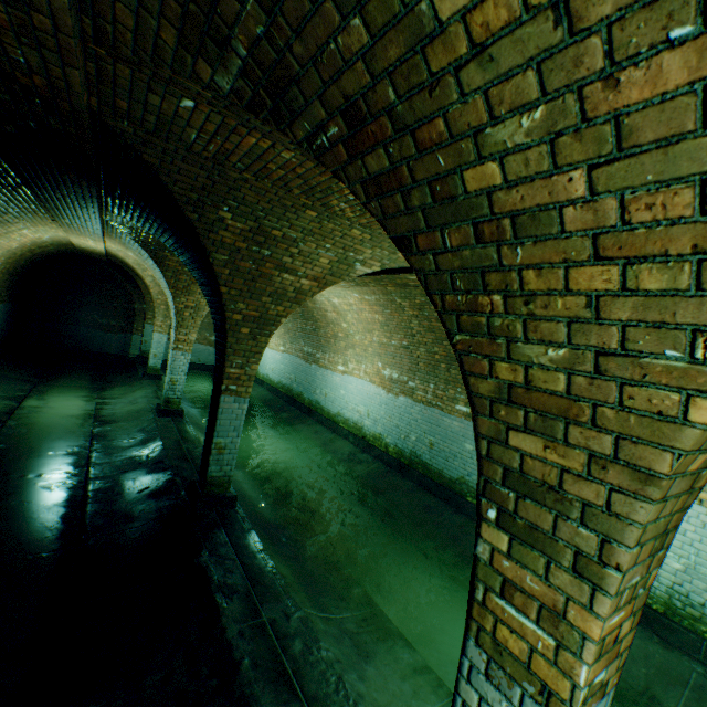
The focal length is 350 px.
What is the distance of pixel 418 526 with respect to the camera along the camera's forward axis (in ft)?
22.9

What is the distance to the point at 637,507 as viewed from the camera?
3.70ft

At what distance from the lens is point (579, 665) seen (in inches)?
49.5

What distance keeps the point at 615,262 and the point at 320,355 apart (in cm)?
1210

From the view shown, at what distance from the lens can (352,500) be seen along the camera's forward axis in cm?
786

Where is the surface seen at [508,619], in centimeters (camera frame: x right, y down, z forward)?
(65, 111, 148)

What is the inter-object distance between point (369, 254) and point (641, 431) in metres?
4.16

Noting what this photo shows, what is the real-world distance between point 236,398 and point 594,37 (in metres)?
5.45

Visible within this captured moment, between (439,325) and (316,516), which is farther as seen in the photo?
(439,325)

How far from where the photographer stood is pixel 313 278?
516 cm

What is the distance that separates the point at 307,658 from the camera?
10.9ft

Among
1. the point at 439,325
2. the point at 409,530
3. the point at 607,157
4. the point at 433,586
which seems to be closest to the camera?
the point at 607,157

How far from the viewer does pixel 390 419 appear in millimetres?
9562

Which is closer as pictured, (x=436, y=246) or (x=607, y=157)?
(x=607, y=157)

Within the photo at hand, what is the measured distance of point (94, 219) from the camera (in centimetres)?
641

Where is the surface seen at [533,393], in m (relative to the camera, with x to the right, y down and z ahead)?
(0.69, 0.16, 1.37)

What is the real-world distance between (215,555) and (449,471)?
5.09 metres

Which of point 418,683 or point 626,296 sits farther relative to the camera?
point 418,683

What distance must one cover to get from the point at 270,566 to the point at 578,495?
14.2ft

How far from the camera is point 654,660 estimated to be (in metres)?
4.42

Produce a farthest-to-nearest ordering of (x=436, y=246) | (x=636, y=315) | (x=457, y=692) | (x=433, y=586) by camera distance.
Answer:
(x=433, y=586), (x=457, y=692), (x=436, y=246), (x=636, y=315)

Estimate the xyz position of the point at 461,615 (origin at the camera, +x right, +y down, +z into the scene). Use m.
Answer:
(1.52, 3.69, 4.98)

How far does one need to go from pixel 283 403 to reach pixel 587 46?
46.7ft
